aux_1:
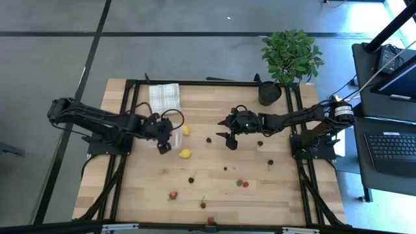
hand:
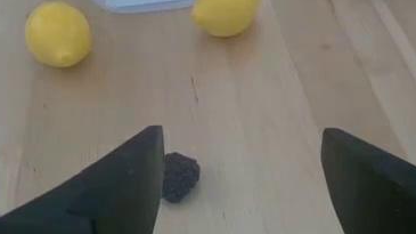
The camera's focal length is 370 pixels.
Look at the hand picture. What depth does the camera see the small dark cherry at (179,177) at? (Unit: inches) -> 8.3
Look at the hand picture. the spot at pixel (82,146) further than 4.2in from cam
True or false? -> True.
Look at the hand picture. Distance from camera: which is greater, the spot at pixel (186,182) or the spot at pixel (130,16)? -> spot at pixel (130,16)
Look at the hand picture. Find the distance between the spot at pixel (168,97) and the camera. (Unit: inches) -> 10.0
